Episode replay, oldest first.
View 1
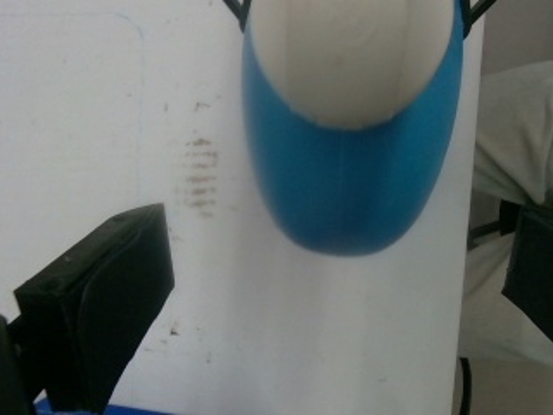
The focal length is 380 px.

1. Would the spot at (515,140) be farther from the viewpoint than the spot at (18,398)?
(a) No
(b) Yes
b
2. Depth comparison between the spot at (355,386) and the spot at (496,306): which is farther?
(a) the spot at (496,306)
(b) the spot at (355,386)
a
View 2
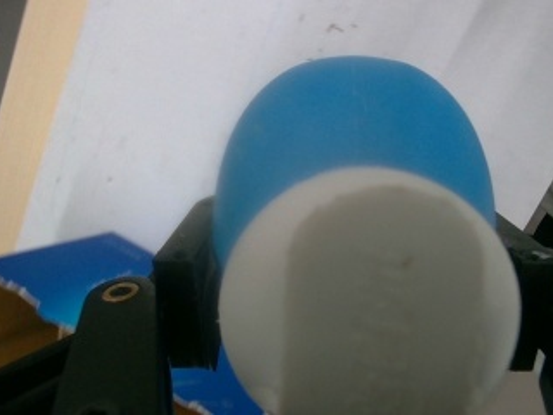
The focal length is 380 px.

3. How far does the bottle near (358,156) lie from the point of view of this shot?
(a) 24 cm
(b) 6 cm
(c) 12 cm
b
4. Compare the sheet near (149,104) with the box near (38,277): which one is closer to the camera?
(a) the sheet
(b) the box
b
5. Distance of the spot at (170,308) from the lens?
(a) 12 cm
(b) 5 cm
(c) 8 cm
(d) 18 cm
c
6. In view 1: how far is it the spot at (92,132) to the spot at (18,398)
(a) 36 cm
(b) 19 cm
a
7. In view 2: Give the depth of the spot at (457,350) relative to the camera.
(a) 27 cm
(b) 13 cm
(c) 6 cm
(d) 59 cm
c
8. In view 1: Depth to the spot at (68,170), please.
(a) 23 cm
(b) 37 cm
b
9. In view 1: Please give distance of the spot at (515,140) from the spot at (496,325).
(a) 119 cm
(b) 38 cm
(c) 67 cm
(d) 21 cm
d
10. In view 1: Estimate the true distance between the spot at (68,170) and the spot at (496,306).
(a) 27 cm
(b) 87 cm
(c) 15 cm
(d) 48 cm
d
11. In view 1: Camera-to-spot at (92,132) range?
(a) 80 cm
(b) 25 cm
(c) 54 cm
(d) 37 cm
d
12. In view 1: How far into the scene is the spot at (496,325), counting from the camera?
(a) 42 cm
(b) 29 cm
a
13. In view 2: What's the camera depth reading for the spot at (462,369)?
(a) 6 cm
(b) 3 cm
a
